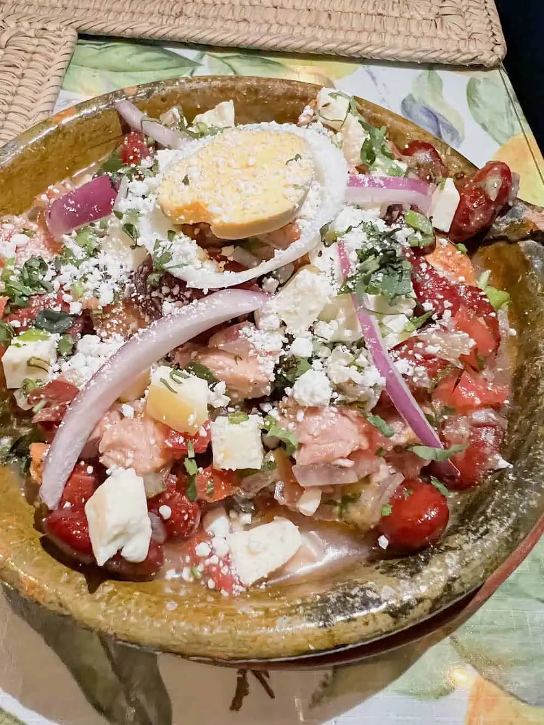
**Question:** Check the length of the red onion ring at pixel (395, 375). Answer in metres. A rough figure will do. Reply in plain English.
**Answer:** Probably 0.06m.

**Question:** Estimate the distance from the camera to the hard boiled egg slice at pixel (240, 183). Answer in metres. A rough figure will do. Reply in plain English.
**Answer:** It's 0.21m away.

